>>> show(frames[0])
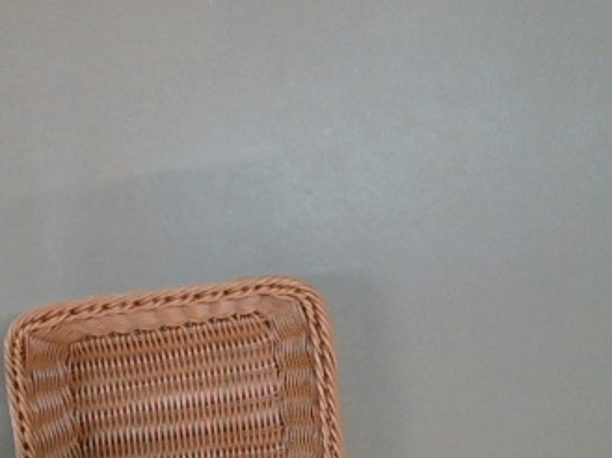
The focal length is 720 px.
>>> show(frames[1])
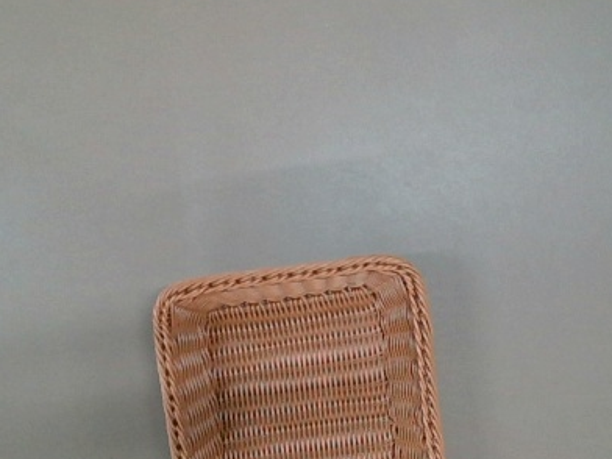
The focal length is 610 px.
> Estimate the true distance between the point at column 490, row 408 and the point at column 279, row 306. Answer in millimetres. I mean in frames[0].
204
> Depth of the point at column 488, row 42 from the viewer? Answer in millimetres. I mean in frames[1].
589
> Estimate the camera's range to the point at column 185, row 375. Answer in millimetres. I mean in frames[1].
554
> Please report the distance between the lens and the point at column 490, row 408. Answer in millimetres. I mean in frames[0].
617
